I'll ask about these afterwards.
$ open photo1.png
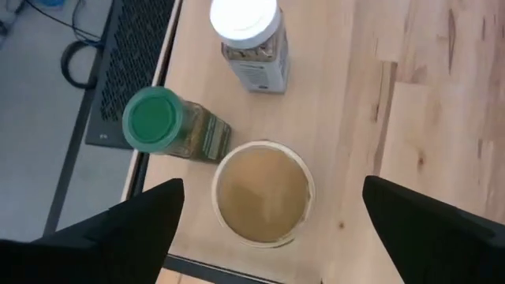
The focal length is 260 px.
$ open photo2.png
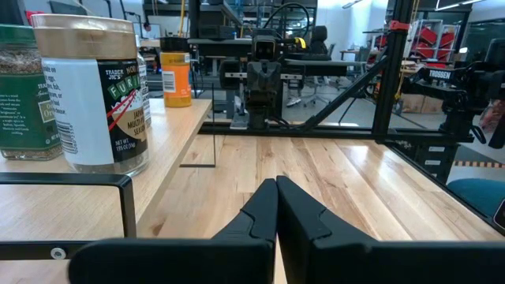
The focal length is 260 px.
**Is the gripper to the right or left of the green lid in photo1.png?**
right

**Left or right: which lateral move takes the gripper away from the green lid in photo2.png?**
right

